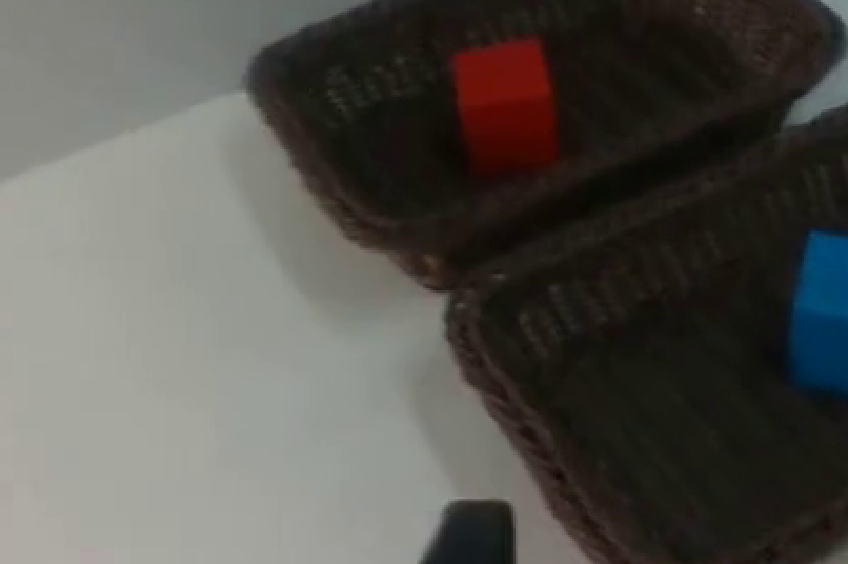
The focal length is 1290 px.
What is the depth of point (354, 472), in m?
0.592
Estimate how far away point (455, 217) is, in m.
0.603
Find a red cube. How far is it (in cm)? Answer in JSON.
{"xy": [501, 104], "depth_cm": 66.5}
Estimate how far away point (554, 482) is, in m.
0.502
